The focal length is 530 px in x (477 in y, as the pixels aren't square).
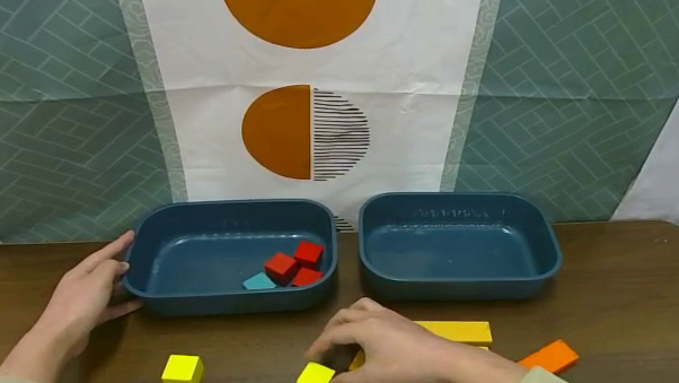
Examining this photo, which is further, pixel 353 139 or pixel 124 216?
pixel 124 216

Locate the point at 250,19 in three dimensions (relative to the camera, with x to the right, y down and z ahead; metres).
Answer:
(-0.089, -0.191, 0.545)

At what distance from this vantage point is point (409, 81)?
1.966 feet

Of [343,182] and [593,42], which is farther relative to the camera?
[343,182]

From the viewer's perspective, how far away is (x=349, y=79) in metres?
0.598

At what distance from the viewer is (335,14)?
546 mm

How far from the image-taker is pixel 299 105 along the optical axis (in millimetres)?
618

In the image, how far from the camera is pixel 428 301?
2.138ft

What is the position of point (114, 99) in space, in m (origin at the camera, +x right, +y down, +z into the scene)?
(-0.238, -0.108, 0.584)

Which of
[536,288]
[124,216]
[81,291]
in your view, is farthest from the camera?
[124,216]

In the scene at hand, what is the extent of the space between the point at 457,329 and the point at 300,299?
0.609ft

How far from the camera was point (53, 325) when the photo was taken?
50.8 centimetres

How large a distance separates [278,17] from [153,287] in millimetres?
378

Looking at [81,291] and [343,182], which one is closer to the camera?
[81,291]

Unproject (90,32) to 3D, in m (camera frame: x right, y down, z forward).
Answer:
(-0.234, -0.166, 0.522)

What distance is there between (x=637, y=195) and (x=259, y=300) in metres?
0.536

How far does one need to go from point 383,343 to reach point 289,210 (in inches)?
11.50

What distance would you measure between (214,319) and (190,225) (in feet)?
0.512

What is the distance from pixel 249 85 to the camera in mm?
605

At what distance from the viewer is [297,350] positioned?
59.7 cm

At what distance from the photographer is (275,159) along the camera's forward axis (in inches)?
26.39

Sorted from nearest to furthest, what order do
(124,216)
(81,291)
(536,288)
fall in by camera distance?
(81,291), (536,288), (124,216)

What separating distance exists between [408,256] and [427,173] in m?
0.124
